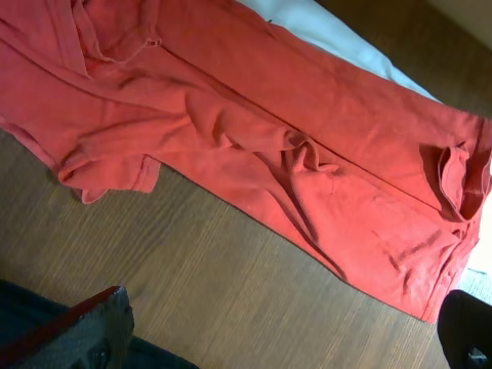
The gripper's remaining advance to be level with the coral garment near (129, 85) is 8.2in.
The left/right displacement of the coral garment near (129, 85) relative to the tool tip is 5.1in left.
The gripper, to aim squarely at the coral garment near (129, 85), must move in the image up.
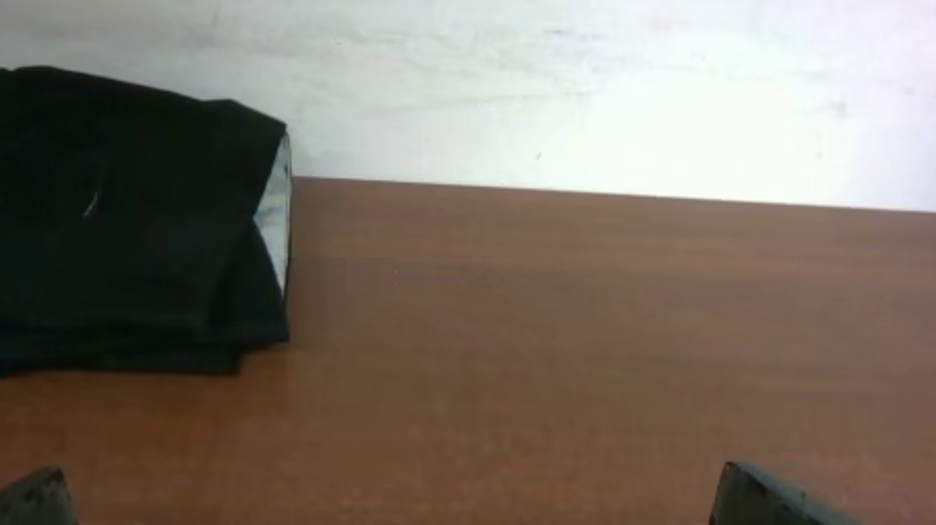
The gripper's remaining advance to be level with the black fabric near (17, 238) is 11.3in.
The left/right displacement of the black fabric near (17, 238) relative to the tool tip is 9.0in left.
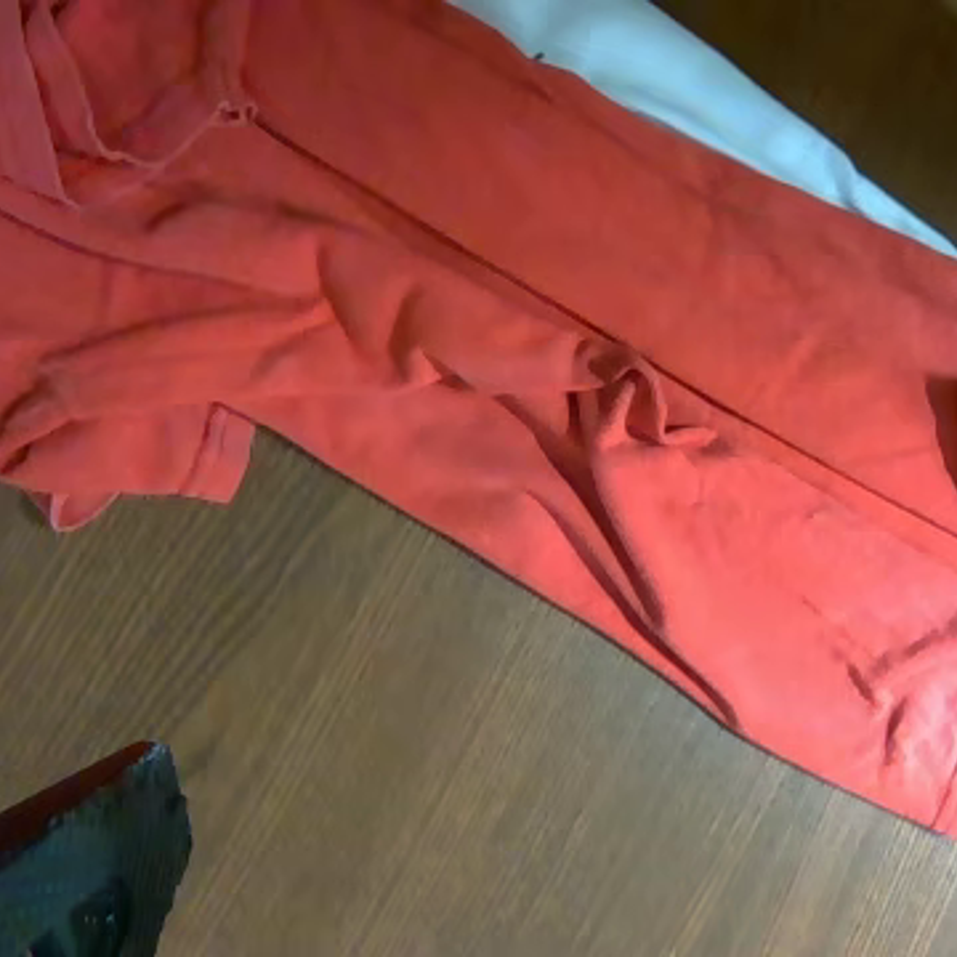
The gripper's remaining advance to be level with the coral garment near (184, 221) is 8.2in.
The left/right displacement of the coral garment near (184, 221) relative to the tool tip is 5.0in left.
